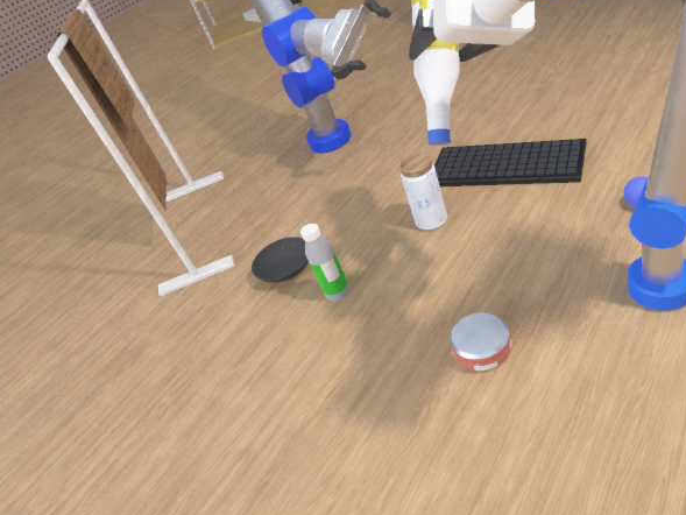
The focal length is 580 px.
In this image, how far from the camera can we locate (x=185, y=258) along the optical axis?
1165mm

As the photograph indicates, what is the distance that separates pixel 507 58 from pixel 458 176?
1.806ft

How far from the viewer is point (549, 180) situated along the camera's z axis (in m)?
1.061

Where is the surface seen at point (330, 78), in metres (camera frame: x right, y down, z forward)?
(-0.029, -0.417, 1.346)

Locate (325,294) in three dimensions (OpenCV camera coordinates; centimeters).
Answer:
(-3.0, 6.4, 101.8)

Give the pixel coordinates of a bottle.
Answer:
(437, 57)

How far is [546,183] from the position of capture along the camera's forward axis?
107.0cm

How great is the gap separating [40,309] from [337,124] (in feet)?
2.586

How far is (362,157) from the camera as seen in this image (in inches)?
53.42

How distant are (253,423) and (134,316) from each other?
42.8 cm

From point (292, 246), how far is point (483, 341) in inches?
18.86

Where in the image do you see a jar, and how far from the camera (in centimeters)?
(423,191), 101.5 centimeters

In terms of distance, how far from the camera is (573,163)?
1.060 m

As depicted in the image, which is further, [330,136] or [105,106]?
[330,136]

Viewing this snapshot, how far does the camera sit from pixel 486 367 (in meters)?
0.799

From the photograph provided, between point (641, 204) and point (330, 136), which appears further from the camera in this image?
point (330, 136)

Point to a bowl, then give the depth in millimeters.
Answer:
(281, 260), 1150 millimeters

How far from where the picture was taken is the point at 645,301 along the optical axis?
0.784 metres

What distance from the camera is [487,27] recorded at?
58.1cm
